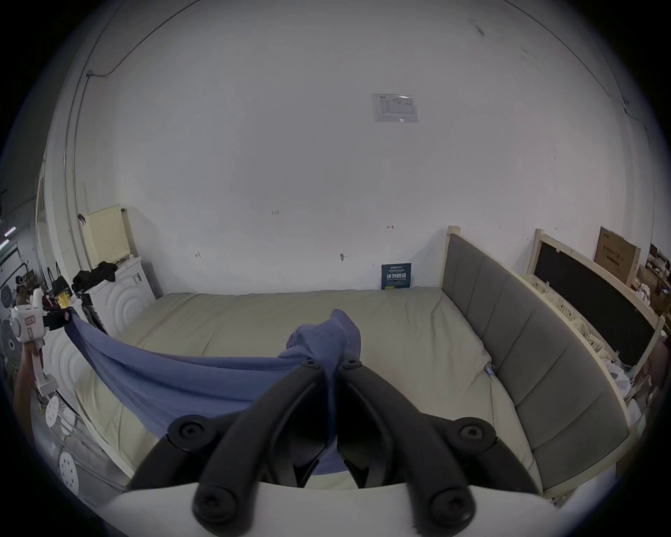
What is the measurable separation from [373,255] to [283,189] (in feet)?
1.989

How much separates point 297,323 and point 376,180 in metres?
0.794

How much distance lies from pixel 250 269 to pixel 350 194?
0.751 metres

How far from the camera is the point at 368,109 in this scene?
0.772m

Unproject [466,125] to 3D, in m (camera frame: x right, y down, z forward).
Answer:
(0.705, -0.776, 0.734)

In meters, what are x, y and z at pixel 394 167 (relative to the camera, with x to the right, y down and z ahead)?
(0.295, -0.507, 0.891)

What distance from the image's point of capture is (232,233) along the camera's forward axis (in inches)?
42.56

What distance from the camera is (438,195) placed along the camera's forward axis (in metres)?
0.925

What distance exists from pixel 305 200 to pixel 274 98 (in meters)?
0.606

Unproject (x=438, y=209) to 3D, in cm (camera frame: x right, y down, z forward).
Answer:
(55.9, -31.9, 95.7)

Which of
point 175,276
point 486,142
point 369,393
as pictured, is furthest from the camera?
point 175,276

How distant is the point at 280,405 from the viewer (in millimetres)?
60

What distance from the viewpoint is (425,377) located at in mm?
542

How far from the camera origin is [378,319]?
0.860m

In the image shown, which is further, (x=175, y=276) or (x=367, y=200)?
(x=175, y=276)

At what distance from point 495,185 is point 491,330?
860mm

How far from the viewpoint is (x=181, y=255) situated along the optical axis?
1169mm

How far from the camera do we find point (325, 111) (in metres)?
0.786

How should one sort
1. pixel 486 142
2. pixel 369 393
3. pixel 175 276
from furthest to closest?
1. pixel 175 276
2. pixel 486 142
3. pixel 369 393

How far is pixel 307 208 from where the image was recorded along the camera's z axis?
1.007 metres

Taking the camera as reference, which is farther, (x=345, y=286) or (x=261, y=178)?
(x=345, y=286)

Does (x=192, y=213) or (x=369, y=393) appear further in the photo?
(x=192, y=213)

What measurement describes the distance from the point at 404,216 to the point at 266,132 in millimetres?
860
